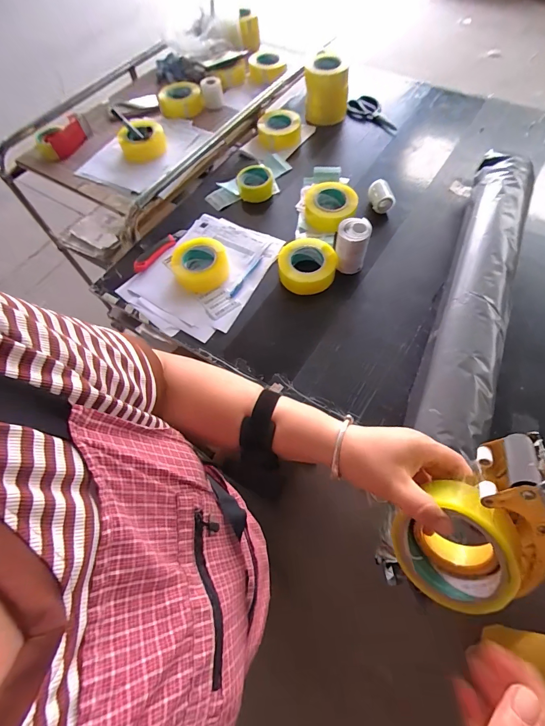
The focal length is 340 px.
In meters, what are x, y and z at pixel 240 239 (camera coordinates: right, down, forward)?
(-0.083, -0.324, 0.882)

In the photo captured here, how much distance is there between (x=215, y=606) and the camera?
0.882ft

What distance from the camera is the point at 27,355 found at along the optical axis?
8.51 inches

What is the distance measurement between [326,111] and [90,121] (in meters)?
0.831

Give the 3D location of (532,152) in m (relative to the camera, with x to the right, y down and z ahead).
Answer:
(0.739, -0.599, 0.958)

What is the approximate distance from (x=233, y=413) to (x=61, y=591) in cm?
20.3

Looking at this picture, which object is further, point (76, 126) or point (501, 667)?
point (76, 126)

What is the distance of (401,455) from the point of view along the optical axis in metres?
0.307

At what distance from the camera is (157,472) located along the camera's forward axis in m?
0.274

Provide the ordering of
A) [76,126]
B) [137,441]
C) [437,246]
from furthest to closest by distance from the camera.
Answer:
[76,126] > [437,246] > [137,441]

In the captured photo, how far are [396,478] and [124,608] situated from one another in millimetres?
227

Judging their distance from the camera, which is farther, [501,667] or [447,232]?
[447,232]

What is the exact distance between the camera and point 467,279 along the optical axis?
651 millimetres

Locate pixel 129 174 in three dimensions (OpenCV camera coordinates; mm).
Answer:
(-424, -558, 995)

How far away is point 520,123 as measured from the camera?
1001 mm

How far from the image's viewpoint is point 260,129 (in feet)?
3.458

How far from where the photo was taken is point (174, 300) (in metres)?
0.807

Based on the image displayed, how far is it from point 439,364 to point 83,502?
0.558 metres

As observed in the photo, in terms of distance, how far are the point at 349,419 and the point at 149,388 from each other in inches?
8.01

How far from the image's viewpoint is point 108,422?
0.256 m

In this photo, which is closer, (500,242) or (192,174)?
(500,242)

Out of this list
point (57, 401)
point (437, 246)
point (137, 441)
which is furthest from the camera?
point (437, 246)

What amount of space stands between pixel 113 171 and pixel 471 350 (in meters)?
1.053
